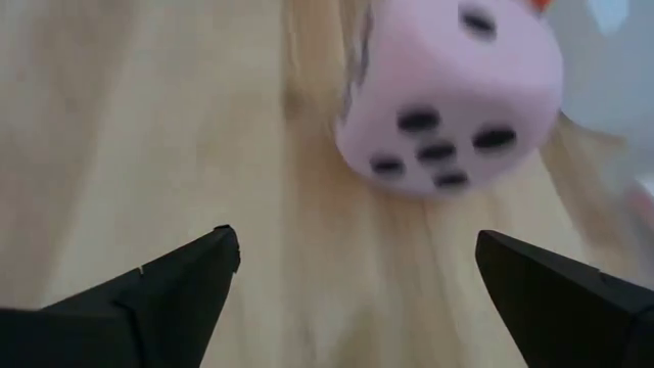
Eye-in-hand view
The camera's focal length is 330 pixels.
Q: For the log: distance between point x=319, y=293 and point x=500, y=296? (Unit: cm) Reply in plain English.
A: The estimated distance from point x=500, y=296 to point x=319, y=293 is 7.5 centimetres.
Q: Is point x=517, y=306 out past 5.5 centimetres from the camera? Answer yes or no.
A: yes
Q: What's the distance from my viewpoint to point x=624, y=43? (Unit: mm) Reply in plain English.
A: Point x=624, y=43 sits 203 millimetres from the camera.
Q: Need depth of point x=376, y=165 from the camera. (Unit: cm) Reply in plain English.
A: From the viewpoint of this photo, point x=376, y=165 is 15.8 centimetres away.
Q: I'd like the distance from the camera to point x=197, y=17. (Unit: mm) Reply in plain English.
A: The z-distance from the camera to point x=197, y=17 is 195 millimetres.
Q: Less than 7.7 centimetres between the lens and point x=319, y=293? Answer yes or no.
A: no
